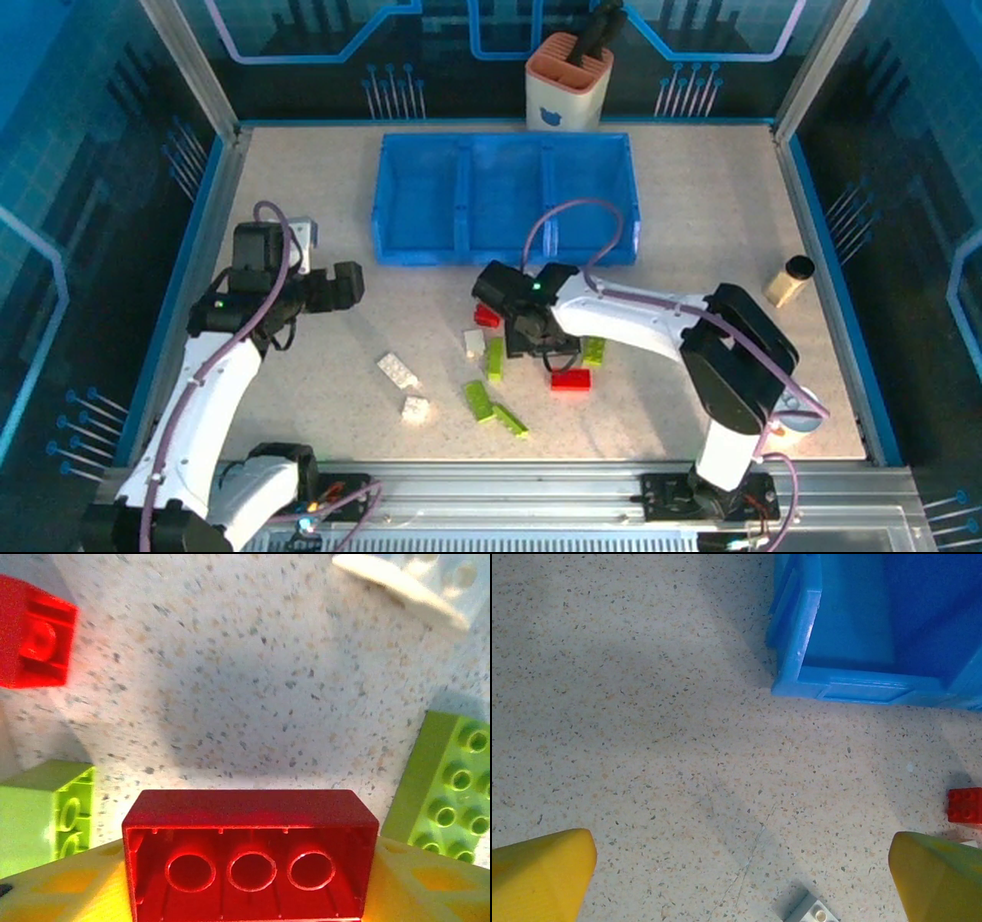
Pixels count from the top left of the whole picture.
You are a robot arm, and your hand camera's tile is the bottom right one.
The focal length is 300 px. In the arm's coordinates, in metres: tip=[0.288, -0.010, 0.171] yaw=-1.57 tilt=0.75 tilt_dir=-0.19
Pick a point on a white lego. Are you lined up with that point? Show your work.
White lego: at (810, 910)
Going straight down, the gripper lands at: (709, 829)
Offset right in the image ~ 0.078 m
Offset up in the image ~ -0.060 m
Image right, in the arm's axes = (cos(yaw), sin(yaw)) = (cos(-1.57), sin(-1.57)) = (0.001, -1.000)
Image up, in the arm's axes = (-sin(yaw), cos(yaw)) = (1.000, 0.001)
Move = offset right * image right + offset up * image up = 0.078 * (0.001, -1.000) + (-0.060) * (1.000, 0.001) = (-0.060, -0.078) m
Goal = tip + move = (0.288, -0.010) + (-0.060, -0.078) = (0.228, -0.088) m
Length of the move = sqrt((-0.060)**2 + (-0.078)**2) = 0.098 m
Lined up (within 0.02 m)? 0.098 >= 0.02, so no
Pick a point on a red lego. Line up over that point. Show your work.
Red lego: at (965, 805)
Going straight down, the gripper lands at: (709, 829)
Offset right in the image ~ 0.227 m
Offset up in the image ~ 0.019 m
Image right, in the arm's axes = (cos(yaw), sin(yaw)) = (cos(-1.57), sin(-1.57)) = (0.001, -1.000)
Image up, in the arm's axes = (-sin(yaw), cos(yaw)) = (1.000, 0.001)
Move = offset right * image right + offset up * image up = 0.227 * (0.001, -1.000) + 0.019 * (1.000, 0.001) = (0.019, -0.227) m
Goal = tip + move = (0.288, -0.010) + (0.019, -0.227) = (0.307, -0.237) m
Length of the move = sqrt(0.019**2 + (-0.227)**2) = 0.228 m
Lined up before moving (within 0.02 m)? 0.228 >= 0.02, so no
